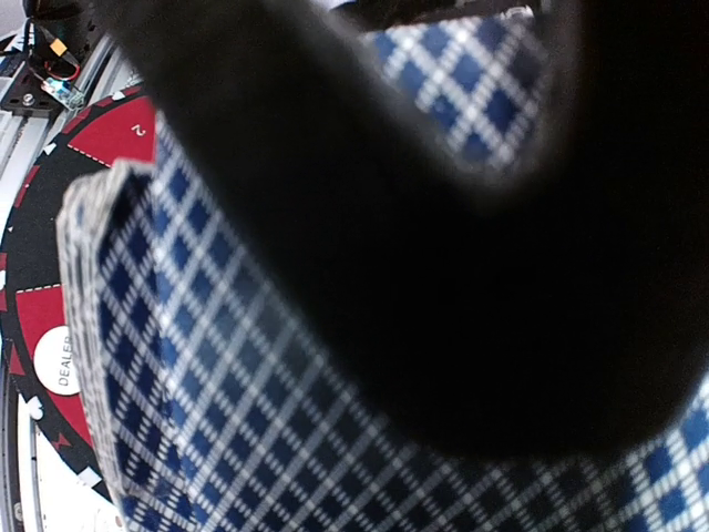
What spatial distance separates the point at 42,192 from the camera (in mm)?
230

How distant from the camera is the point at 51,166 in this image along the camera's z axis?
0.242 m

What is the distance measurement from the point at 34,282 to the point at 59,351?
0.057 meters

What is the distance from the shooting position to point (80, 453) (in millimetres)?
176

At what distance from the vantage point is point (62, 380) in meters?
0.189

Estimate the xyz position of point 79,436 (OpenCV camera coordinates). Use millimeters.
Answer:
(-180, 112, 181)

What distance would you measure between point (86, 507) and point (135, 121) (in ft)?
1.076

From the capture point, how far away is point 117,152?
282mm

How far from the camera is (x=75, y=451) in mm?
175

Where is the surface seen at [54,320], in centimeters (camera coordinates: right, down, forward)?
(-21.0, 4.0, 20.2)

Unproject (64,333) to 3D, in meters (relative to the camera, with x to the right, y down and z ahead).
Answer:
(-0.199, 0.047, 0.201)

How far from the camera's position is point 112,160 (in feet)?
0.908

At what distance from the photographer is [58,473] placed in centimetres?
16.3

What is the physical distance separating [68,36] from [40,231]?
22.8 cm

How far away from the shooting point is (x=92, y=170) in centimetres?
26.3
